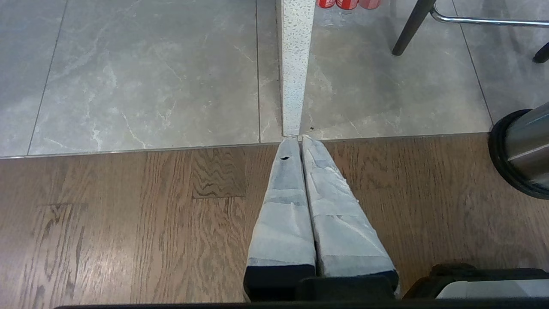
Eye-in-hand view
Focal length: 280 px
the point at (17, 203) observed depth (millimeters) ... 689
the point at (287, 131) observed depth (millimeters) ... 695
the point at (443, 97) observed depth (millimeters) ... 748
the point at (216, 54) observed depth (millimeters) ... 811
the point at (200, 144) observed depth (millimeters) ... 720
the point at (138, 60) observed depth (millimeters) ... 809
